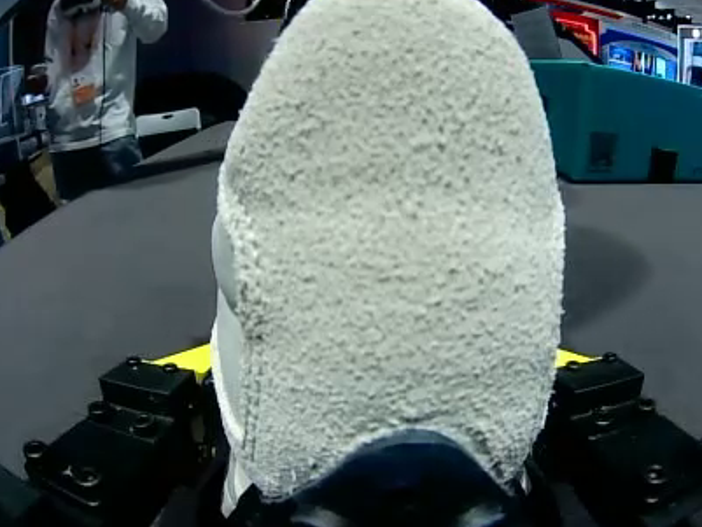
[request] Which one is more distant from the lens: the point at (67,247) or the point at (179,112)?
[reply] point at (179,112)
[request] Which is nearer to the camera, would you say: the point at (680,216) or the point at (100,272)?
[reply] point at (100,272)
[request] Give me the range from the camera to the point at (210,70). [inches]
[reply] 89.2
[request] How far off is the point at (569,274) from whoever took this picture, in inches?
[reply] 8.1
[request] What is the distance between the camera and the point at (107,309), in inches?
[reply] 7.4
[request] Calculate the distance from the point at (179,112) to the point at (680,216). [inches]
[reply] 93.6
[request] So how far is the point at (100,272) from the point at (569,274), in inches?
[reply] 12.5
